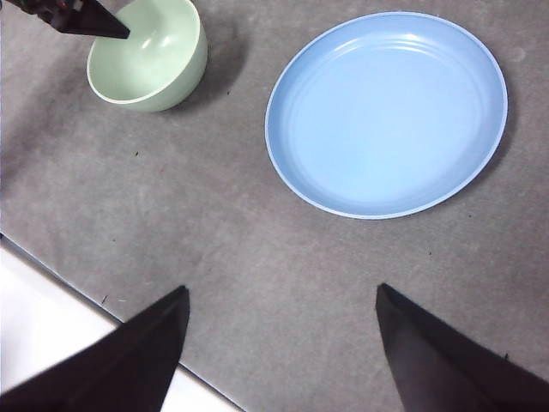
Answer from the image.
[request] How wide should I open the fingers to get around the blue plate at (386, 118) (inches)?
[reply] 7.8in
